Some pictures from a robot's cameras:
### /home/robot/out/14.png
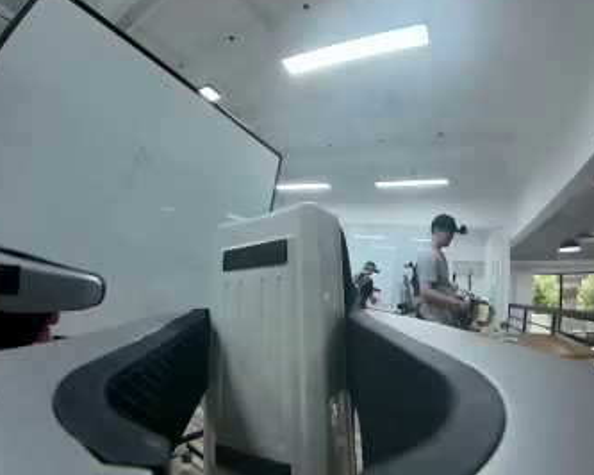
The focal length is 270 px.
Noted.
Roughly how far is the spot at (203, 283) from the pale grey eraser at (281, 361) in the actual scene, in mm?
994 mm.
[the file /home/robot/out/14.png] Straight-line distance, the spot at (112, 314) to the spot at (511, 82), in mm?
4243 mm.
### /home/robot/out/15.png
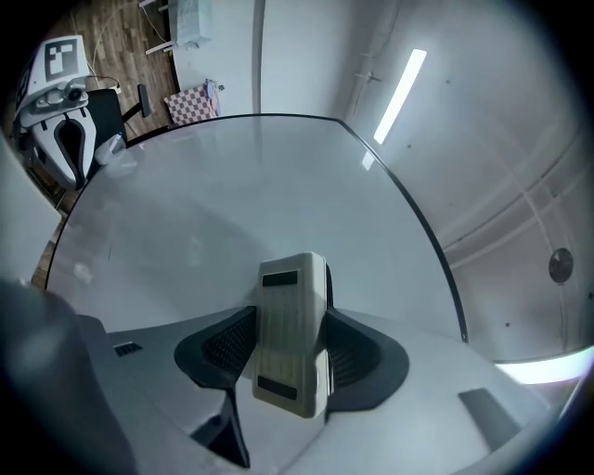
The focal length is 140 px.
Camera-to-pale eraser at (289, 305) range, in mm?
90 mm.
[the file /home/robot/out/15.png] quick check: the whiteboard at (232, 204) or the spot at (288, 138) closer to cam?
The whiteboard at (232, 204).
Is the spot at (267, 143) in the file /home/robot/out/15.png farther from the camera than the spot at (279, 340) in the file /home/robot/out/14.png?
Yes.
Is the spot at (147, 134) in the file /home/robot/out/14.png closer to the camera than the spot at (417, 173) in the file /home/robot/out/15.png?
Yes.
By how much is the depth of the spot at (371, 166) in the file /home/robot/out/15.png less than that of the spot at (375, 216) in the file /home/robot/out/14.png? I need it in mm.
5572 mm.
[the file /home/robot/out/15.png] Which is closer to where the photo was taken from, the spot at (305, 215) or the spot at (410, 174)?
The spot at (305, 215).
